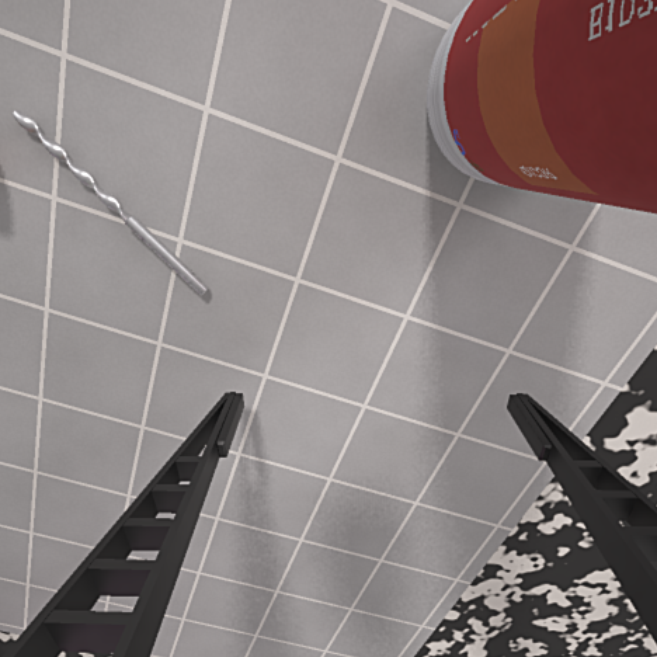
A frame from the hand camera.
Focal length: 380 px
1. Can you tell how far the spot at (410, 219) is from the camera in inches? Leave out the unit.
3.9
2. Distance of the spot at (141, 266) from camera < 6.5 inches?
Yes
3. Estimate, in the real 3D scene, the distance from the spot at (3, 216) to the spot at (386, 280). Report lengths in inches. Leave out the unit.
4.1
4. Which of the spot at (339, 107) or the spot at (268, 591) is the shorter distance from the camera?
spot at (339, 107)
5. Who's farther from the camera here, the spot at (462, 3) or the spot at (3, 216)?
spot at (3, 216)
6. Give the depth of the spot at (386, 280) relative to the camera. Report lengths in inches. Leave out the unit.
4.2
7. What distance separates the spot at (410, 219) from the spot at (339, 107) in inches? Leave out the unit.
1.3
